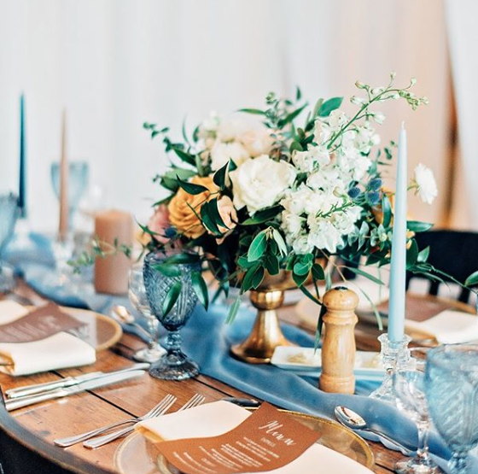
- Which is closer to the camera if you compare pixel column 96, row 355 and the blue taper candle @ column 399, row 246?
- The blue taper candle @ column 399, row 246.
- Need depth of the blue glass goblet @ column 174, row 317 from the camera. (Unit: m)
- Approx. 1.790m.
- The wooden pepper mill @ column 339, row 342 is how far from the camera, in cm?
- Approx. 169.6cm.
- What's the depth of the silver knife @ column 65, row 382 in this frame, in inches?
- Approx. 68.3in.
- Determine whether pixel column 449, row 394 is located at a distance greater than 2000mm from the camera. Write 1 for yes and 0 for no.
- 0
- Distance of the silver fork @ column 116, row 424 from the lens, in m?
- Approx. 1.596m.
